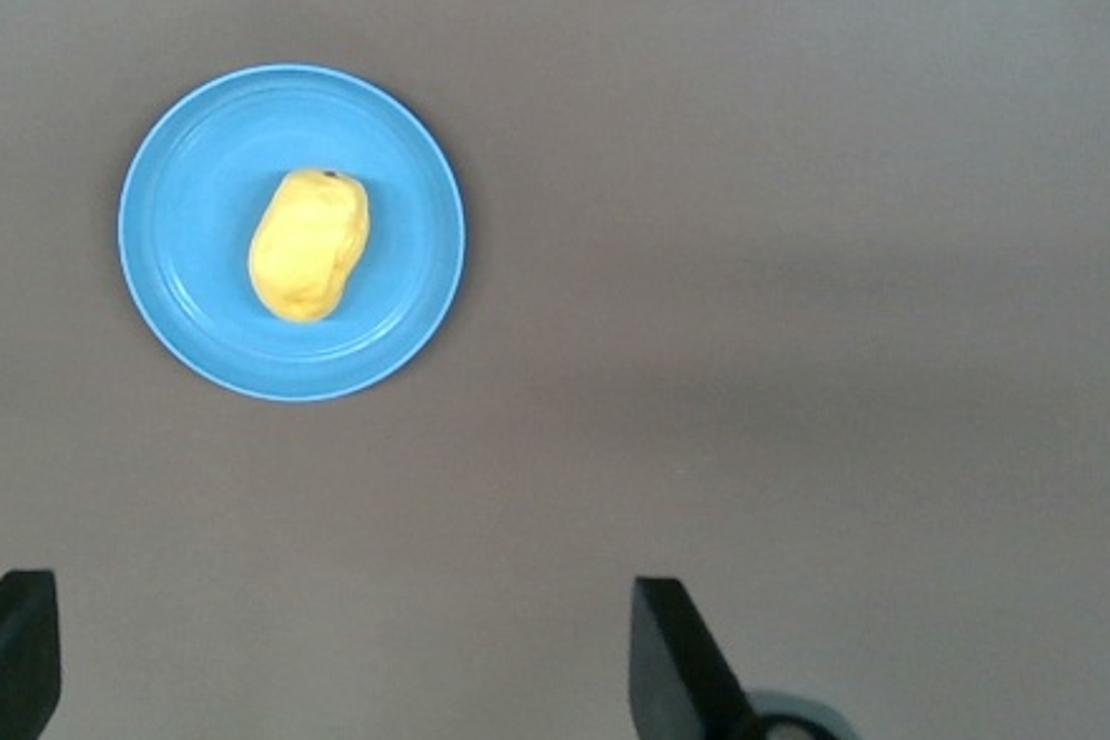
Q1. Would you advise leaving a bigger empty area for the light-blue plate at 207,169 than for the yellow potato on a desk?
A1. yes

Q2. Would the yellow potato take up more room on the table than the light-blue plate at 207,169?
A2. no

